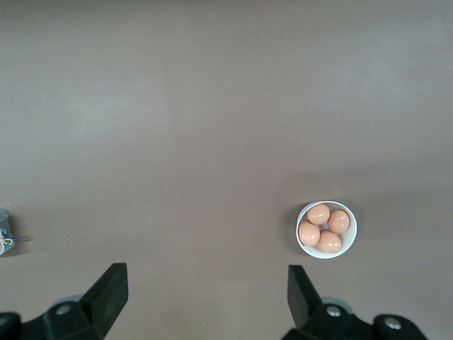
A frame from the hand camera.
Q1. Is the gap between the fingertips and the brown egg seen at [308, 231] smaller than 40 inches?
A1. yep

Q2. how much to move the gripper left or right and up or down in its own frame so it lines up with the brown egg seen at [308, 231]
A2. right: 6.7 inches, then down: 3.9 inches

